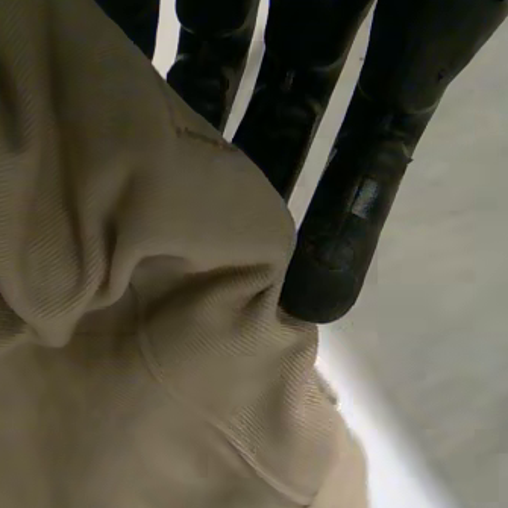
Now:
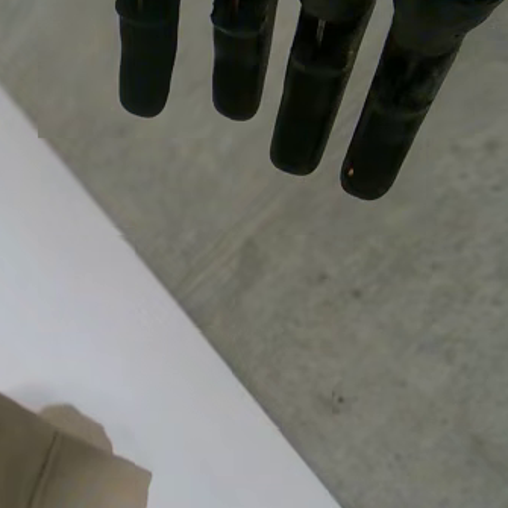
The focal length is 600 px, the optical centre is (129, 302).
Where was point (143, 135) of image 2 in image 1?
[392, 261]
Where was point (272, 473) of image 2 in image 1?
out of view
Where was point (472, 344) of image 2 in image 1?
out of view
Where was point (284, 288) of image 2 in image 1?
out of view
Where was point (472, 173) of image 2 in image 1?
out of view
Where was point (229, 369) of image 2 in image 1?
out of view
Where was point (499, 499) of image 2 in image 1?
out of view
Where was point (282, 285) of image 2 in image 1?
out of view
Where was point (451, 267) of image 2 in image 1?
out of view
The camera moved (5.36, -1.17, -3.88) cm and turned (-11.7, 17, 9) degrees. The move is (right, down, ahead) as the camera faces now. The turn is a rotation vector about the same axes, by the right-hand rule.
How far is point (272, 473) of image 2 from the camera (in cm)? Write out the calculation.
Match in image 1: out of view, so can't triangulate
Depth by eye ≈ 61.5 cm
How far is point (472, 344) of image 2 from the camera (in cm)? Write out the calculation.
Match in image 1: out of view, so can't triangulate
Depth by eye ≈ 58.7 cm
